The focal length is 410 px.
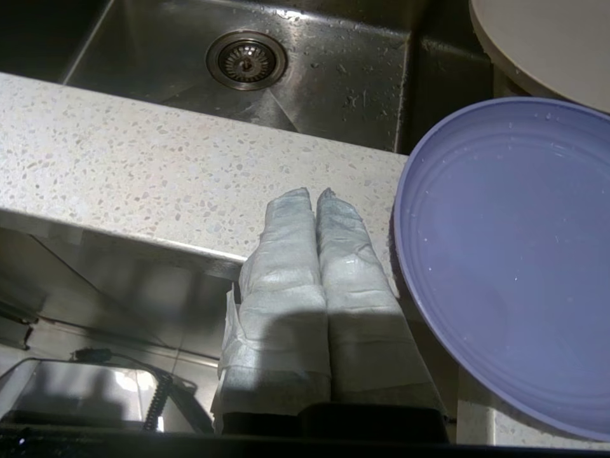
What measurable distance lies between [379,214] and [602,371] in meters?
0.139

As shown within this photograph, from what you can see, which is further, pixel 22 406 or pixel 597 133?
pixel 22 406

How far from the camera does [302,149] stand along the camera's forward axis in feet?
0.882

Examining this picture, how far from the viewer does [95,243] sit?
24.5cm

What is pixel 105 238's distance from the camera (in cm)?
23.8

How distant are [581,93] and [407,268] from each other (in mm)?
192

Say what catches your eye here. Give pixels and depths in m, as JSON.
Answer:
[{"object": "lavender plate", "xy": [537, 266], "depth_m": 0.247}, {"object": "sink floor", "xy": [345, 70], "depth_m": 0.599}]

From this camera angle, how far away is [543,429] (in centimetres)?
20.9

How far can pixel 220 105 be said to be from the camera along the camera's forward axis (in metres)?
0.553

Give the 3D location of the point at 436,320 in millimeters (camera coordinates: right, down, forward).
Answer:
(63, 44, 204)

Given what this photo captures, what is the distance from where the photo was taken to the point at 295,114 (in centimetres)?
56.0

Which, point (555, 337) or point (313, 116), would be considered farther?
point (313, 116)

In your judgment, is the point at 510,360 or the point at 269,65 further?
the point at 269,65

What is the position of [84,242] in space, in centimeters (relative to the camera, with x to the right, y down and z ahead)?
(-13.9, 0.9, 24.6)

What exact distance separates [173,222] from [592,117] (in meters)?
0.268

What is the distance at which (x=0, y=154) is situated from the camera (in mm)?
242

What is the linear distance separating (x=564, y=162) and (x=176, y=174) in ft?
0.807

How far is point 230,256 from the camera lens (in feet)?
0.764
